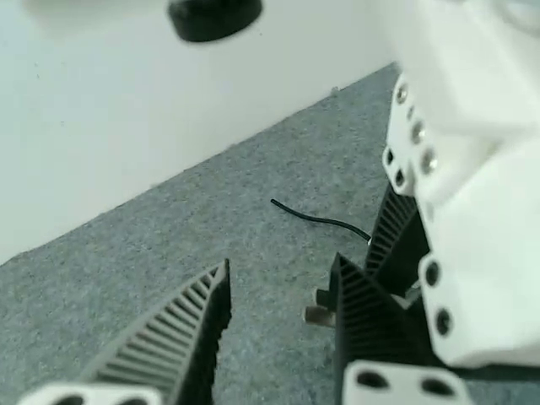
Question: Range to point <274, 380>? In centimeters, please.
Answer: 29.7 centimeters

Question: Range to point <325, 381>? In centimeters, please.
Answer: 28.9 centimeters

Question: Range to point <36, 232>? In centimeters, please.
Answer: 46.4 centimeters

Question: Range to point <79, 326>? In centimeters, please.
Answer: 37.3 centimeters

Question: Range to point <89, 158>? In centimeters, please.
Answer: 45.5 centimeters

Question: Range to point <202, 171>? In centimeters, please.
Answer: 52.1 centimeters

